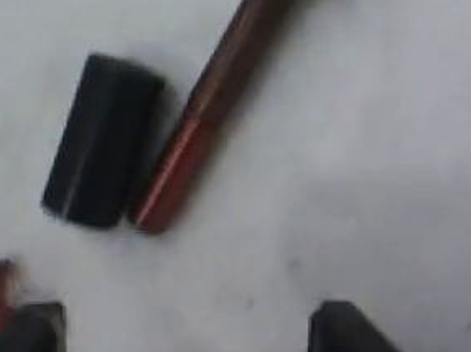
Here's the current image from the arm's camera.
Input: Hey, how wide's the black sleeve located at (101,158)?
Output: about 1.9cm
Input: Give me the longest visible dimension of the black sleeve located at (101,158).
Output: about 3.6cm
Input: Tell me how far into the scene the copper bolt located at (241,60) sits, measured from the camera.
Output: about 16.3cm
